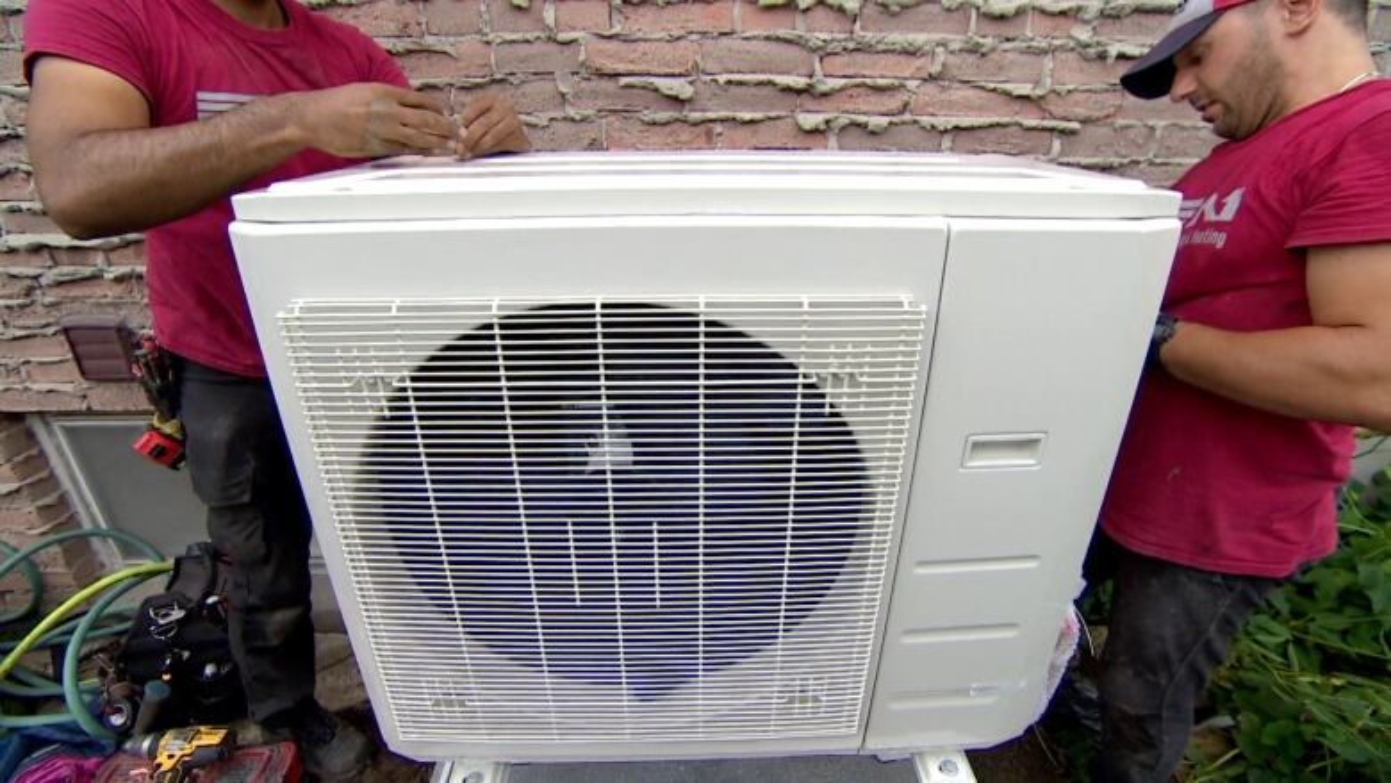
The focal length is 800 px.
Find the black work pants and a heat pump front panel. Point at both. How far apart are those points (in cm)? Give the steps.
Black work pants: pixel (254, 528), depth ≈ 158.2 cm
Heat pump front panel: pixel (605, 469), depth ≈ 93.5 cm
Difference across the image ≈ 79.1 cm
Depth difference = 158.2 − 93.5 = 64.7 cm
Straight-line distance = √(difference across the image² + depth difference²) = √(79.1² + 64.7²) = 102.2 cm
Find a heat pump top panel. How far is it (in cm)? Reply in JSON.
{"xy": [707, 188], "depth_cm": 86.7}
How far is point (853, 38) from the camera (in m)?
1.82
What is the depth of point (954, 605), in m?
1.05
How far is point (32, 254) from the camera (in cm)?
198.8
